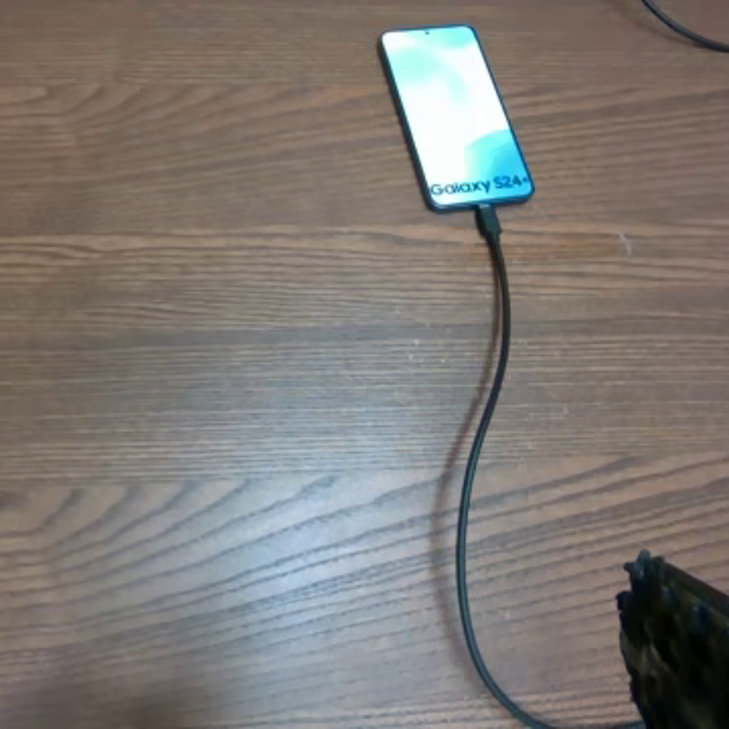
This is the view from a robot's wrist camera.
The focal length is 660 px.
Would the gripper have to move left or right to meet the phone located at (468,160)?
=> Right.
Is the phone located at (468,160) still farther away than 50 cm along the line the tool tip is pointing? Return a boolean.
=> False
